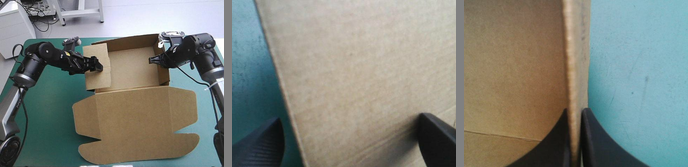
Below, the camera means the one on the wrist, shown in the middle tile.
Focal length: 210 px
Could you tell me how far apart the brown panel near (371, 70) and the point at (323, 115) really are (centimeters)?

2.9 cm.

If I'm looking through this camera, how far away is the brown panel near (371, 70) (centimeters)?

9.2 cm.

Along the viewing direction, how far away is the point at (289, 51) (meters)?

0.073 m.

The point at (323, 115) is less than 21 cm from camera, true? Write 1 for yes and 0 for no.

1

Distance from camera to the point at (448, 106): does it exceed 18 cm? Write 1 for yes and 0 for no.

0

